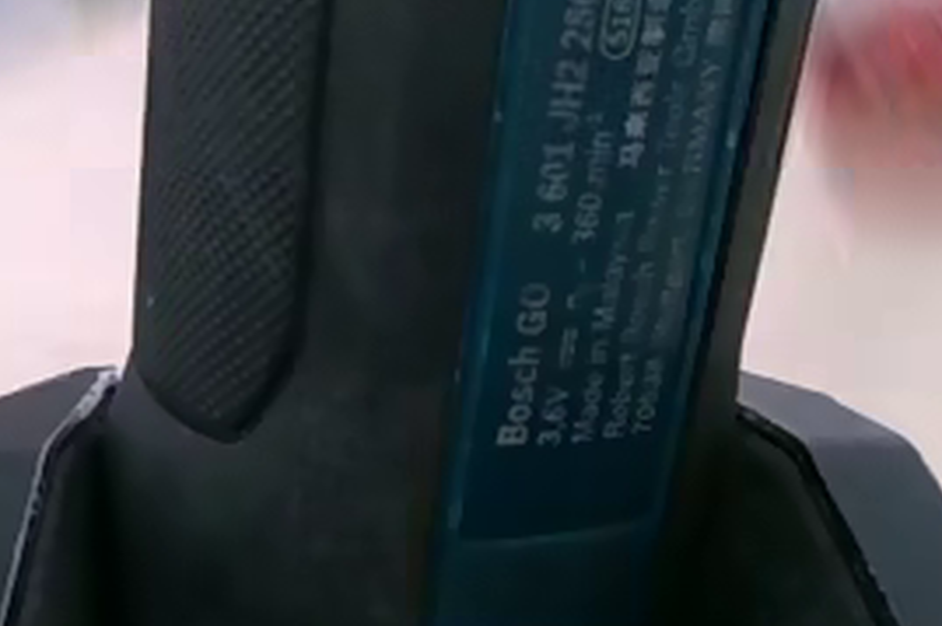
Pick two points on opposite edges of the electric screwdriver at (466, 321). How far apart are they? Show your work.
Actual span ~ 3.2 cm
Endpoints: (139, 294), (736, 344)
Span in the image = sqrt((736 - 139)**2 + (344 - 294)**2) = 599 px
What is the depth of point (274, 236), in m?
0.067
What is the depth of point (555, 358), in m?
0.066
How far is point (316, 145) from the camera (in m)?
0.064
